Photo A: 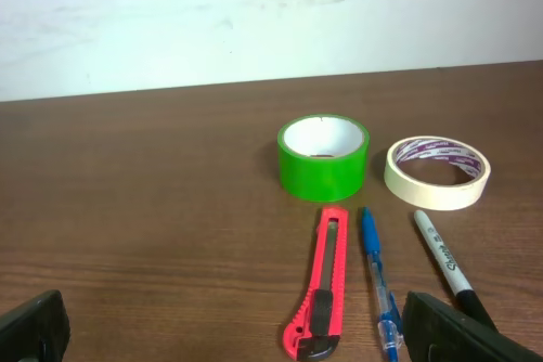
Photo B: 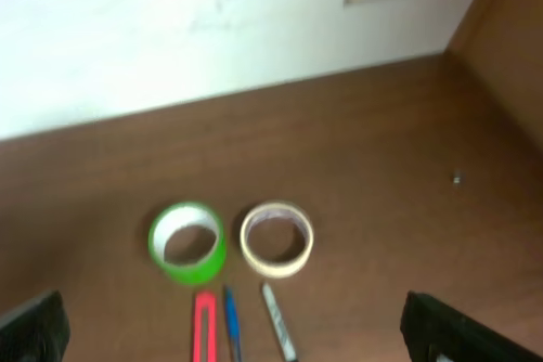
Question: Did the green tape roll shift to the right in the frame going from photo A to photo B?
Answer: no

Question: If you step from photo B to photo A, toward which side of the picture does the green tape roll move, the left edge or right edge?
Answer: right edge

